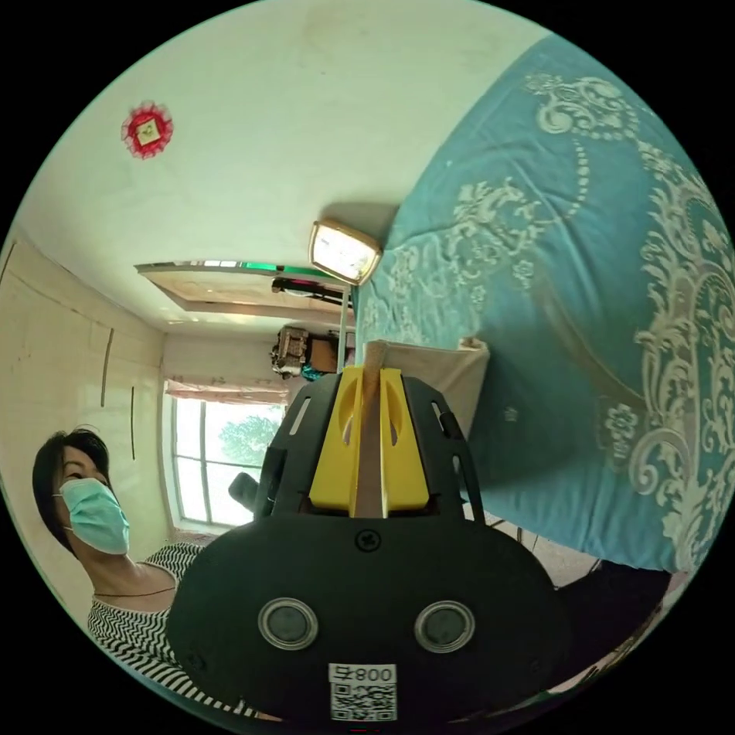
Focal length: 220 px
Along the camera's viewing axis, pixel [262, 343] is 3.42 metres out.
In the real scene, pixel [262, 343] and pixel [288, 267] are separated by 2.34 metres, point to point.
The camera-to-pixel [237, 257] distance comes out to 1.24 metres.
